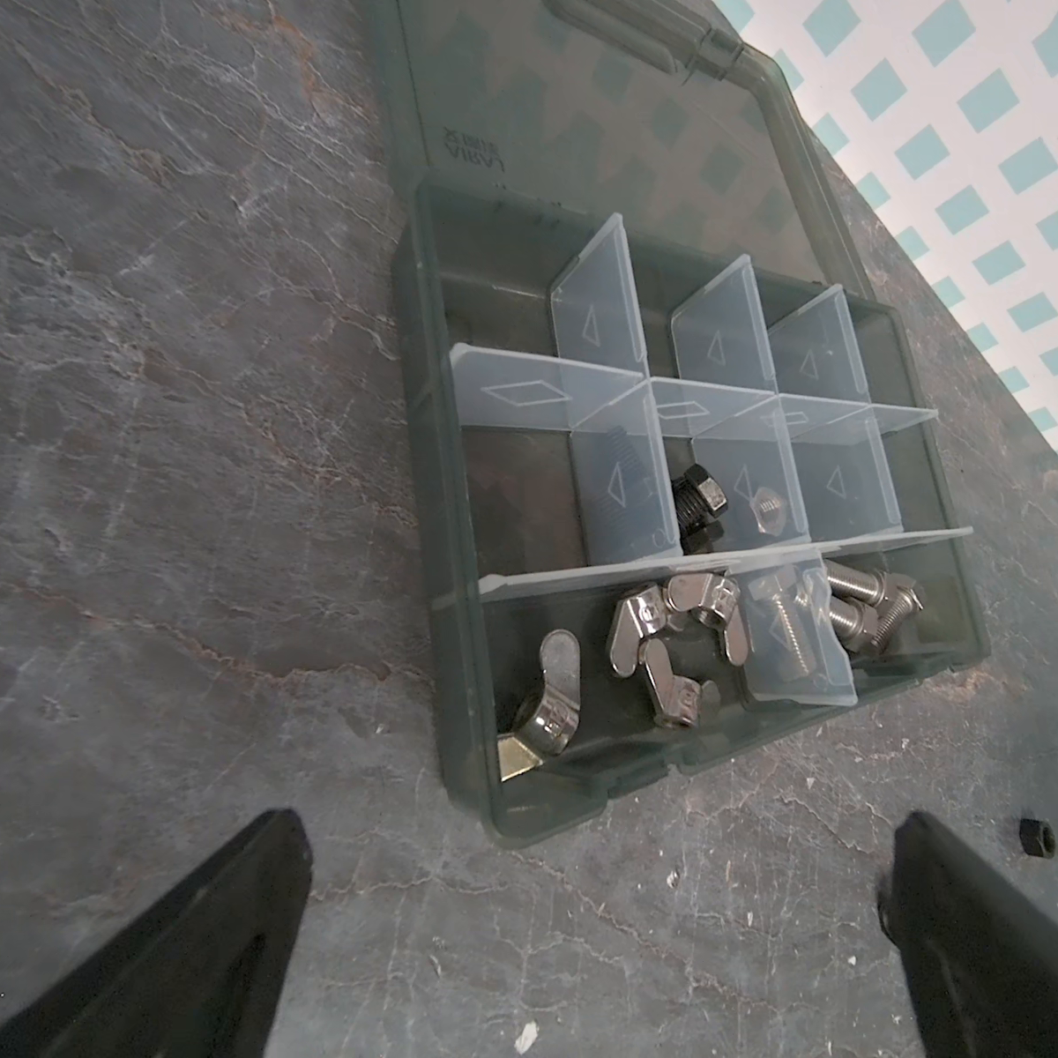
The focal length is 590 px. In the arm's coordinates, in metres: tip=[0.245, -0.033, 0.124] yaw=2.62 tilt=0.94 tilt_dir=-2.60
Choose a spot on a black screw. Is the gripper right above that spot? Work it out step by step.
Black screw: at (696, 503)
Where the gripper would land: (380, 788)
Offset right in the image ≈ 0.115 m
Offset up in the image ≈ 0.102 m
Image right, in the arm's axes = (cos(yaw), sin(yaw)) = (cos(2.62), sin(2.62)) = (-0.867, 0.498)
Image up, in the arm's axes = (-sin(yaw), cos(yaw)) = (-0.498, -0.867)
Move = offset right × image right + offset up × image up = 0.115 × (-0.867, 0.498) + 0.102 × (-0.498, -0.867) = (-0.151, -0.031) m
Goal = tip + move = (0.245, -0.033) + (-0.151, -0.031) = (0.094, -0.064) m
Distance to move = √((-0.151)² + (-0.031)²) = 0.154 m
Lined up (within 0.02 m)? 0.154 ≥ 0.02, so no
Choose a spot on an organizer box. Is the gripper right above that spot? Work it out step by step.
Organizer box: at (560, 799)
Where the gripper would land: (380, 788)
Offset right in the image ≈ 0.042 m
Offset up in the image ≈ -0.003 m
Image right, in the arm's axes = (cos(yaw), sin(yaw)) = (cos(2.62), sin(2.62)) = (-0.867, 0.498)
Image up, in the arm's axes = (-sin(yaw), cos(yaw)) = (-0.498, -0.867)
Move = offset right × image right + offset up × image up = 0.042 × (-0.867, 0.498) + (-0.003) × (-0.498, -0.867) = (-0.035, 0.024) m
Goal = tip + move = (0.245, -0.033) + (-0.035, 0.024) = (0.210, -0.009) m
Distance to move = √((-0.035)² + 0.024²) = 0.042 m
Lined up (within 0.02 m)? 0.042 ≥ 0.02, so no
